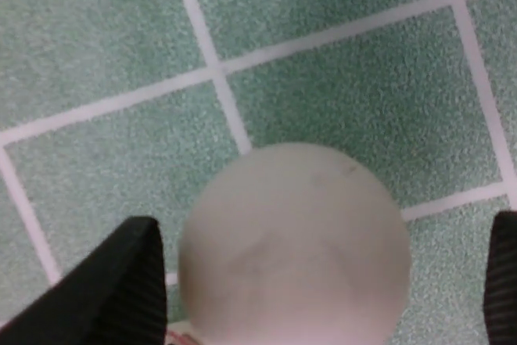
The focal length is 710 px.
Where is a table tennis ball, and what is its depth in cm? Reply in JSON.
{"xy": [295, 256], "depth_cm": 10.4}
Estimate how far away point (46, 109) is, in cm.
14.1
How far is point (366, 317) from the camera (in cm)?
10.9
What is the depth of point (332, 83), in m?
0.14
